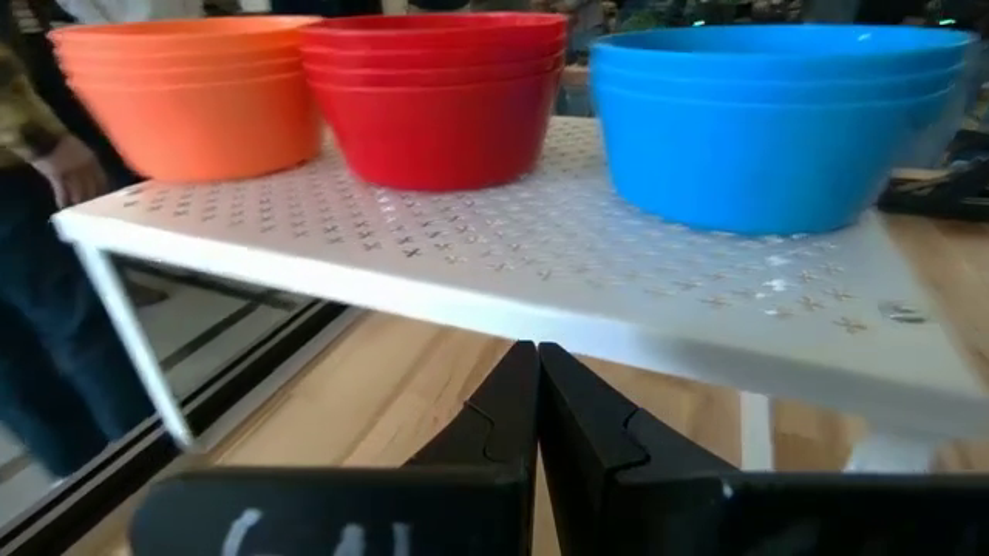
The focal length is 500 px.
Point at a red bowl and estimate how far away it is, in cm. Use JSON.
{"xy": [427, 138], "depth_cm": 20.2}
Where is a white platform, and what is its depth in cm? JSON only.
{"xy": [530, 260], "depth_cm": 17.0}
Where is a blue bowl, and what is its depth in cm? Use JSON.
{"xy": [739, 169], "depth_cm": 16.3}
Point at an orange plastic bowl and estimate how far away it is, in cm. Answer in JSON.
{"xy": [235, 130], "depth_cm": 23.5}
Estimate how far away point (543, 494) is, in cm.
27.6
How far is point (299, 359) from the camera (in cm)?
37.9
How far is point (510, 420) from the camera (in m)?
0.069
